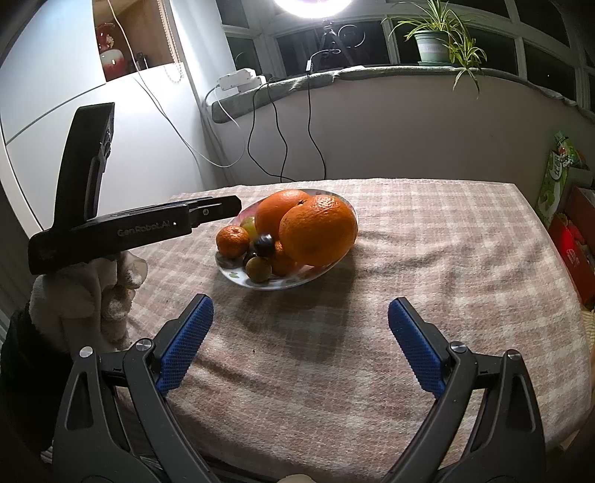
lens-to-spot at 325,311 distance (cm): 20.8
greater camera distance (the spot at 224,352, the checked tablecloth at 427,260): checked tablecloth at 427,260
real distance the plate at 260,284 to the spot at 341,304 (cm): 8.1
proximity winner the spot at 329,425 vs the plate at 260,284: spot at 329,425
